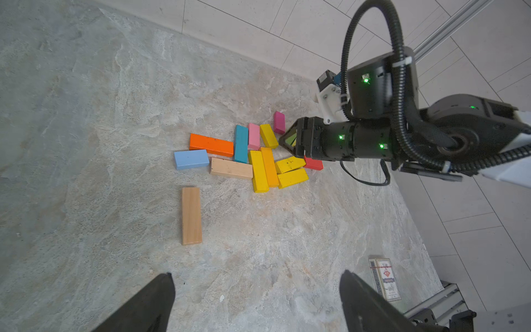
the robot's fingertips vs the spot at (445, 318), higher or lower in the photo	Higher.
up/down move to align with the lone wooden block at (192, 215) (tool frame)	Down: 10.3 cm.
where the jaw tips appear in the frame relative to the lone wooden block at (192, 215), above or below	Below.
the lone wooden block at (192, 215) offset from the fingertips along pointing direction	17.7 cm.
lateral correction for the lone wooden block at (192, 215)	Left.
